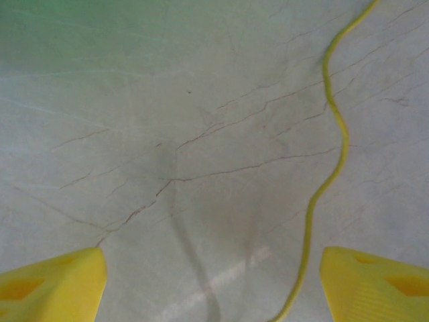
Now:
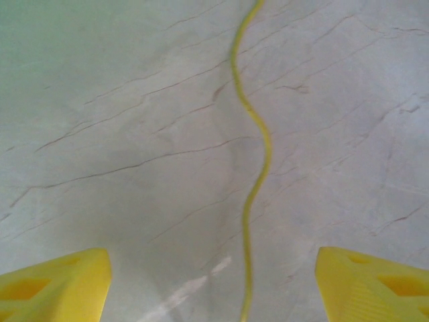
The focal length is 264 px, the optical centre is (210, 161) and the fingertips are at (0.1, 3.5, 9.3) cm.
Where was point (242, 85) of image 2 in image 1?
[349, 96]
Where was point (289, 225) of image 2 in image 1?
[382, 230]
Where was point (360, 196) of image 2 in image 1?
out of view
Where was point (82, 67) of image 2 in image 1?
[218, 75]
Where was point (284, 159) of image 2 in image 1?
[382, 168]
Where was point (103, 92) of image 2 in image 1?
[233, 98]
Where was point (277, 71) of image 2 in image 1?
[382, 84]
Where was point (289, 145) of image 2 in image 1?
[387, 155]
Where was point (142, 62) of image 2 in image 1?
[266, 72]
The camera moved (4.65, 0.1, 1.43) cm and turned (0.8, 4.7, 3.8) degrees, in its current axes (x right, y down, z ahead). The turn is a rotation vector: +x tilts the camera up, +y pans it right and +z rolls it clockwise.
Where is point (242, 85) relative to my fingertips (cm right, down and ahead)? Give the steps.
In image 1: (349, 96)
Lens distortion: small
With the camera's turn undone = (349, 96) rotated by (-0.8, -4.7, -3.8) degrees = (318, 94)
Disparity in x = 318 - 242 = 76 px
Pixels from centre = 318 - 210 = 108 px
Depth = (focal length · move right - pixels from centre · move ahead) / disparity = (264 · 4.65 - 108 · 1.43) / 76 = (1227.6 - 154.44) / 76 = 1073.16 / 76 = 14.1 cm
Right of the camera = (x - centre x) · depth / focal length = (242 - 210) · 14.1 / 264 = 1.7 cm
Down from the camera = (y - centre y) · depth / focal length = (85 - 161) · 14.1 / 264 = -4.1 cm
From the fingertips = (right, down, depth) - fingertips = (1.7, -4.1, 14.1) - (0.1, 3.5, 9.3) = (1.6, -7.6, 4.8) cm
Would closing now pinch that exact spot? no
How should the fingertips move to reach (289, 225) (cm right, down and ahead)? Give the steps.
In image 1: (382, 230)
Lens distortion: small
With the camera's turn undone = (382, 230) rotated by (-0.8, -4.7, -3.8) degrees = (357, 220)
Disparity in x = 357 - 289 = 68 px
Pixels from centre = 357 - 210 = 147 px
Depth = (focal length · move right - pixels from centre · move ahead) / disparity = (264 · 4.65 - 147 · 1.43) / 68 = (1227.6 - 210.21) / 68 = 1017.39 / 68 = 15.0 cm
Right of the camera = (x - centre x) · depth / focal length = (289 - 210) · 15.0 / 264 = 4.5 cm
Down from the camera = (y - centre y) · depth / focal length = (225 - 161) · 15.0 / 264 = 3.6 cm
From the fingertips = (right, down, depth) - fingertips = (4.5, 3.6, 15.0) - (0.1, 3.5, 9.3) = (4.4, 0.1, 5.7) cm
Would closing now pinch that exact spot? no
